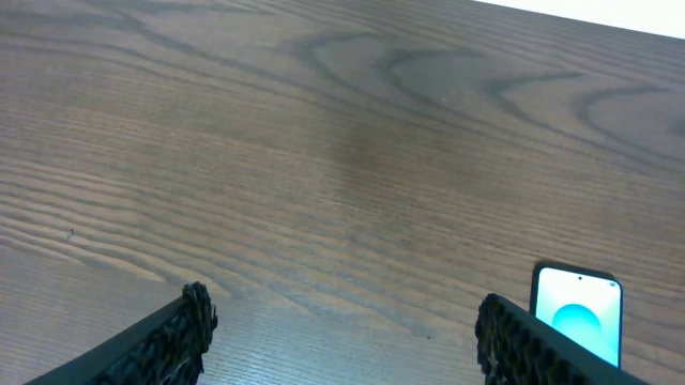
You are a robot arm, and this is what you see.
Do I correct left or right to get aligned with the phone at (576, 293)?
right
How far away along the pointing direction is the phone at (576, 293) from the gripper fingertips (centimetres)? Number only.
16.1
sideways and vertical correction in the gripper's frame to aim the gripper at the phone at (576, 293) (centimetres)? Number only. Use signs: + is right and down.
[20.2, 13.9]
